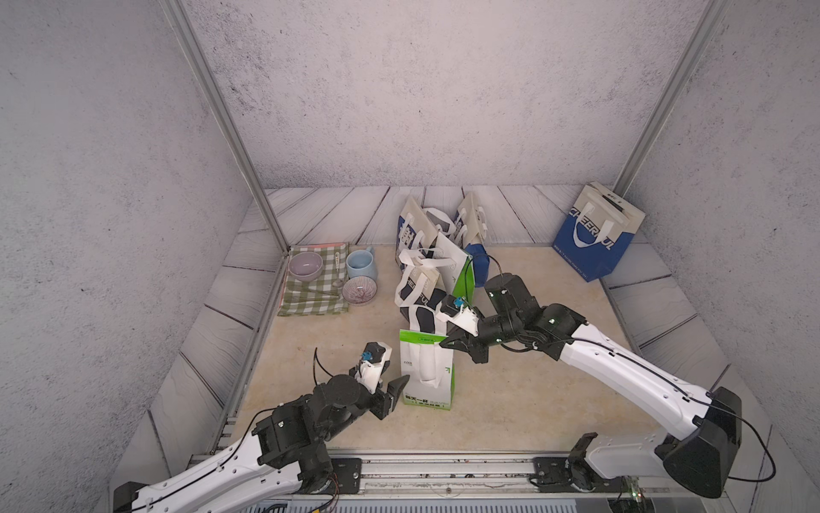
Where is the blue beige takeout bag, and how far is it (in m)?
(600, 223), 0.996 m
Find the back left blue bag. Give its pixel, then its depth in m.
(414, 229), 1.023 m
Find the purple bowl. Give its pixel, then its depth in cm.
(306, 267), 113.0 cm
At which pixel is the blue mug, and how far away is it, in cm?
(360, 262), 112.4 cm
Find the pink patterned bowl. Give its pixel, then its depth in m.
(361, 290), 1.085 m
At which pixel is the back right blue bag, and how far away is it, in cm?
(472, 216), 98.1 cm
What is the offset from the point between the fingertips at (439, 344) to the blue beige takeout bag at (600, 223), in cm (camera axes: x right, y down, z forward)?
51.5, -30.5, 29.5
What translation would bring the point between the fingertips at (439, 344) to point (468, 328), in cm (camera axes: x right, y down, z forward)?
5.0, -4.9, -8.0
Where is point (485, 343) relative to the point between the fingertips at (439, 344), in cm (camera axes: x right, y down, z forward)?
8.5, -2.0, -7.5
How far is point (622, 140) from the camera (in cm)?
95.7
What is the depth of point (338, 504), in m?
0.715
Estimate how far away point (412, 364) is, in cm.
70.9
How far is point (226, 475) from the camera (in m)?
0.479
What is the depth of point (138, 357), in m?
0.624
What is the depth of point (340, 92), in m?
0.863
